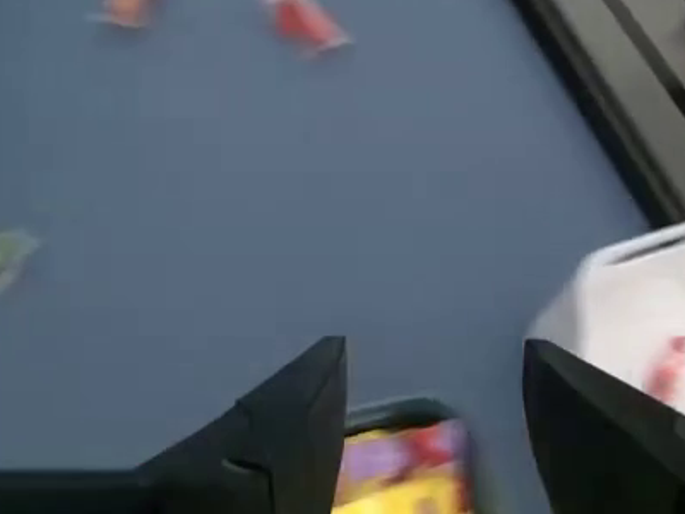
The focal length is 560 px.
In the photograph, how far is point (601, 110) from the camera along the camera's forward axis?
368 millimetres

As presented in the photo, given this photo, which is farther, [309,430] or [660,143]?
[660,143]

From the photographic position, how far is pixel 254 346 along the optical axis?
29.5 centimetres

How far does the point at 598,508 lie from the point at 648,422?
15 millimetres

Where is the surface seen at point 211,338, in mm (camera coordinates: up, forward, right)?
(-42, 294, -67)

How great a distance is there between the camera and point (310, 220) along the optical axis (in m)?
0.327

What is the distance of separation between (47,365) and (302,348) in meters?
0.123

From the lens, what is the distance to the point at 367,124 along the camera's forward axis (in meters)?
0.358

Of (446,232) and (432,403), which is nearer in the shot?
(432,403)

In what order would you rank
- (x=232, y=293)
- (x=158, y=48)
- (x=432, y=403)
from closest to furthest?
(x=432, y=403), (x=232, y=293), (x=158, y=48)

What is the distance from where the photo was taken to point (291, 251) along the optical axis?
1.045 feet

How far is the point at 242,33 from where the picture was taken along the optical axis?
0.374m

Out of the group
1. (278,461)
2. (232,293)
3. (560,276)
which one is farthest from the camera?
(560,276)

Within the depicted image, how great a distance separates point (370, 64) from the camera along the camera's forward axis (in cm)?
37.7

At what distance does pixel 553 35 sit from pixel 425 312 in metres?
0.231

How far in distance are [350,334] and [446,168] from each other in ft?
0.415

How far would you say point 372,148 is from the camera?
35.2cm

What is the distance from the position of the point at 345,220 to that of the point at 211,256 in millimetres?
78

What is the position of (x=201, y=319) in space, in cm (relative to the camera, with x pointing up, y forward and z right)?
(-3.3, 29.8, -7.3)

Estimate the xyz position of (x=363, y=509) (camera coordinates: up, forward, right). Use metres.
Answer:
(-0.103, 0.224, 0.009)

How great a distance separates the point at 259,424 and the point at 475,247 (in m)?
0.279

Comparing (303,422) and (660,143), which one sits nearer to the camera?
(303,422)

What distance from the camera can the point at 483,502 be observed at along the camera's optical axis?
0.781 feet
